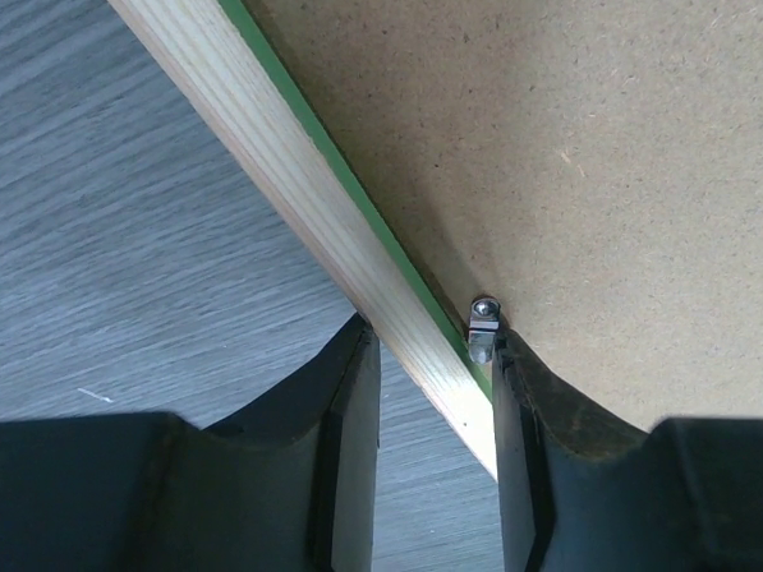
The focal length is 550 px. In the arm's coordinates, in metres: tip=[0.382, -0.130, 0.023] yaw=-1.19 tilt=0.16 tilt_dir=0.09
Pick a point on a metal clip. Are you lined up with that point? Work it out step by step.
Metal clip: at (486, 304)
Going straight down, the gripper lands at: (441, 334)
Error right in the image ≈ 0.011 m
Error up in the image ≈ 0.012 m
Image right, in the arm's axes = (cos(yaw), sin(yaw)) = (cos(-1.19), sin(-1.19)) = (0.372, -0.928)
Image up, in the arm's axes = (-sin(yaw), cos(yaw)) = (0.928, 0.372)
Move = error right * image right + error up * image up = 0.011 * (0.372, -0.928) + 0.012 * (0.928, 0.372) = (0.015, -0.006) m
Goal = tip + move = (0.382, -0.130) + (0.015, -0.006) = (0.397, -0.136) m
Distance to move = sqrt(0.015^2 + (-0.006)^2) = 0.016 m
Lined up (within 0.02 m)? 0.016 < 0.02, so yes
